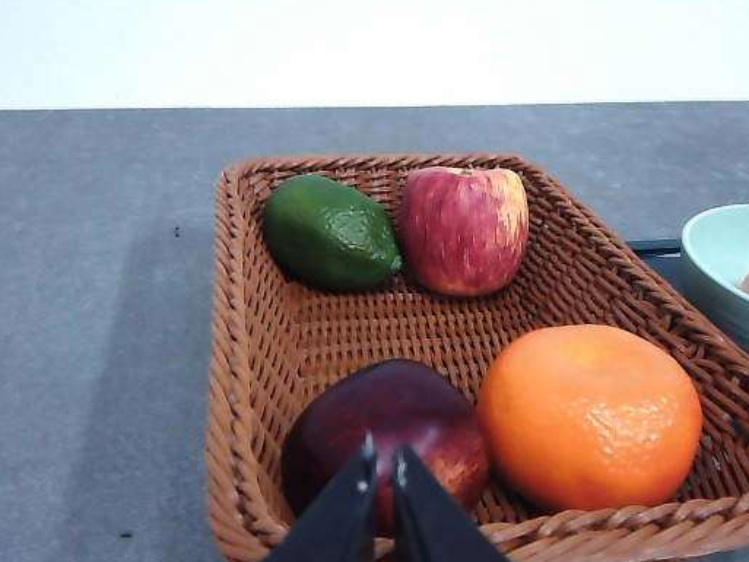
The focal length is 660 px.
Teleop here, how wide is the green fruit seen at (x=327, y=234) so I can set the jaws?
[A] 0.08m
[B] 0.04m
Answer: A
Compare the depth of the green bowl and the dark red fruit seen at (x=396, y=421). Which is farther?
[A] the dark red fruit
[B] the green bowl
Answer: B
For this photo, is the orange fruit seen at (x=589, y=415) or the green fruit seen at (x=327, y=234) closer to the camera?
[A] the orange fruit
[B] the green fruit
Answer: A
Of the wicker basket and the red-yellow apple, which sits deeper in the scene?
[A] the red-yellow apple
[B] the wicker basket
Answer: A
